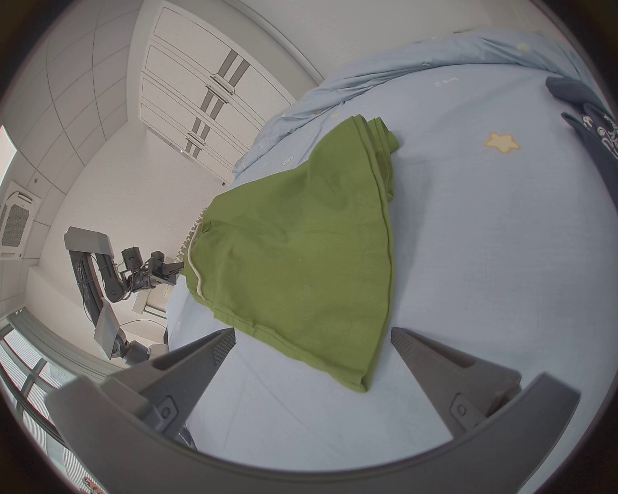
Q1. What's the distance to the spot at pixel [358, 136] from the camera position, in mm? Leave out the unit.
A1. 103

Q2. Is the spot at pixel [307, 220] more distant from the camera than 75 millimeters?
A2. yes

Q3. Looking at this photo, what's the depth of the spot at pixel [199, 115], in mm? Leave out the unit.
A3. 1127

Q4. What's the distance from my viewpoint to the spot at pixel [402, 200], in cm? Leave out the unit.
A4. 13.0

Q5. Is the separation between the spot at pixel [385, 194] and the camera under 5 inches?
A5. yes

